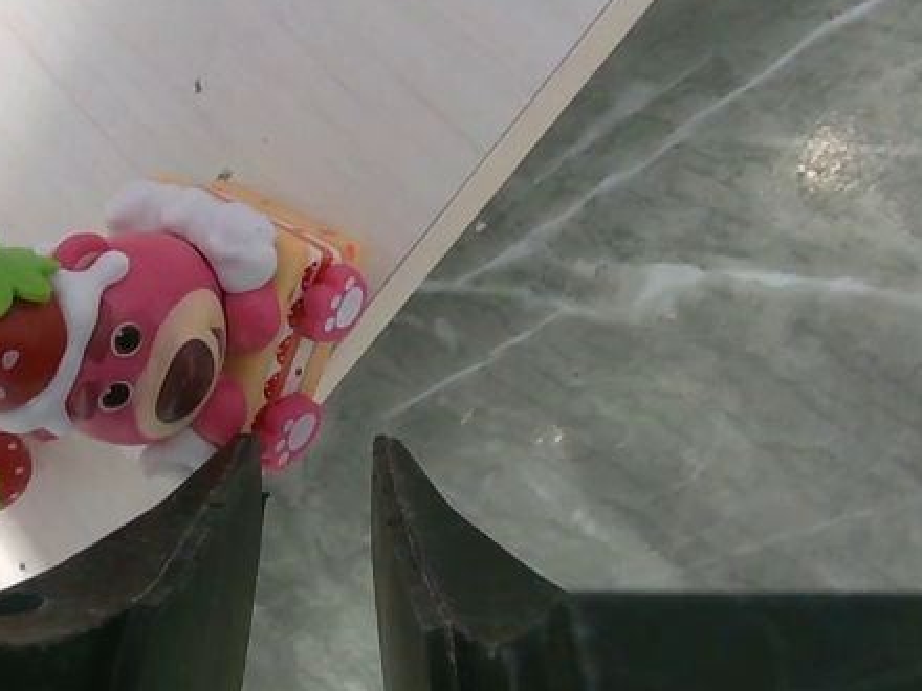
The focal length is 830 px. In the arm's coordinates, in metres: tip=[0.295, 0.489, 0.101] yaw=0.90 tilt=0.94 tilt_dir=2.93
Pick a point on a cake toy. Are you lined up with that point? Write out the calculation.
Cake toy: pixel (174, 331)
Where the gripper would land if lowered vertically: (484, 405)
Offset right in the picture: about -0.006 m
Offset up in the picture: about 0.023 m
Picture right, in the arm's axes = (cos(yaw), sin(yaw)) = (cos(0.90), sin(0.90)) = (0.622, 0.783)
Picture up, in the arm's axes = (-sin(yaw), cos(yaw)) = (-0.783, 0.622)
Move = offset right * picture right + offset up * picture up = -0.006 * (0.622, 0.783) + 0.023 * (-0.783, 0.622) = (-0.022, 0.010) m
Goal = tip + move = (0.295, 0.489) + (-0.022, 0.010) = (0.273, 0.499) m
Length of the move = sqrt((-0.022)^2 + 0.010^2) = 0.024 m
Lined up (within 0.02 m)? 0.024 >= 0.02, so no
